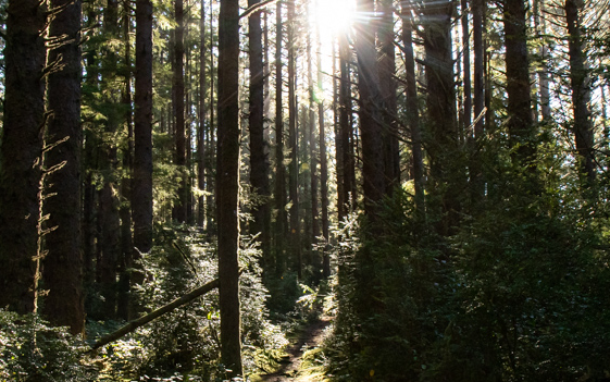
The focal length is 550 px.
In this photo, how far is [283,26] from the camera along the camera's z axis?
32603mm

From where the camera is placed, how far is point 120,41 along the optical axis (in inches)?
629

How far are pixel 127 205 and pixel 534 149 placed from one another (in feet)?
45.0

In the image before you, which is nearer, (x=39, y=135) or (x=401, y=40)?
(x=39, y=135)

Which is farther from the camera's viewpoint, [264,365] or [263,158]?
[263,158]

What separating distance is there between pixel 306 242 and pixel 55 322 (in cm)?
3538

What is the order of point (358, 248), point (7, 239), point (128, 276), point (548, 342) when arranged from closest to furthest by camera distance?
1. point (548, 342)
2. point (7, 239)
3. point (358, 248)
4. point (128, 276)

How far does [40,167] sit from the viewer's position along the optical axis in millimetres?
6948

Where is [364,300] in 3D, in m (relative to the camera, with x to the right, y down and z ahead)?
(0.95, 1.78, 8.70)

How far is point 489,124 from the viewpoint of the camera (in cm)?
810

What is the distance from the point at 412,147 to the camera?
1542 cm

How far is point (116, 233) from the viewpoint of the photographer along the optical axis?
22.7 m

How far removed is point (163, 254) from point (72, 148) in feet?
8.07

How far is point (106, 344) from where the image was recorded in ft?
19.4

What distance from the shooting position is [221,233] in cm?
676

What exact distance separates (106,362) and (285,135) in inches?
1224

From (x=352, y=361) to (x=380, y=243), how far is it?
195cm

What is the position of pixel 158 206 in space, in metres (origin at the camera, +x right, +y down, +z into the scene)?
(-5.09, 0.55, 18.73)

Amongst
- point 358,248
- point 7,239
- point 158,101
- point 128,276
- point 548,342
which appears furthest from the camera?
point 158,101

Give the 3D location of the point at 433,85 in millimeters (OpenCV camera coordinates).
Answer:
(2436, -1990, 10685)

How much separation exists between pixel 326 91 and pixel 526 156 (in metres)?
30.4

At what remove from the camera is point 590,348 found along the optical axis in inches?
156

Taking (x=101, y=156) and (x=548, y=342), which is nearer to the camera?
(x=548, y=342)
